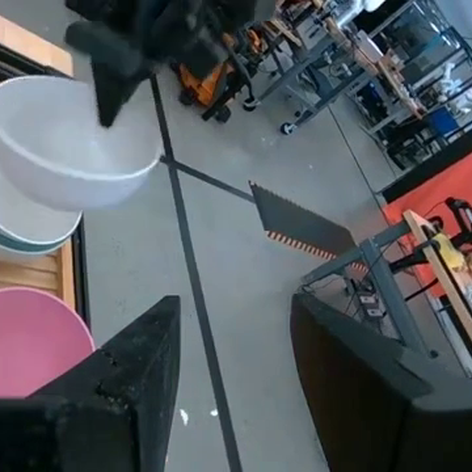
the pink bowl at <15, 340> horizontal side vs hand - Left.
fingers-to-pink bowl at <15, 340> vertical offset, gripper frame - Down by 18.8 cm.
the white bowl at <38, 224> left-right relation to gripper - Left.
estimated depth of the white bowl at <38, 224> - 48.6 cm.
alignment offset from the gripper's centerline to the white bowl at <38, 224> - Left by 19.0 cm and down by 10.1 cm.
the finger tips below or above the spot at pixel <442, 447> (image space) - Above.
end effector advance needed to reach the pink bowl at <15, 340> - 26.2 cm.
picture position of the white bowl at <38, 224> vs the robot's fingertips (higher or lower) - Higher.
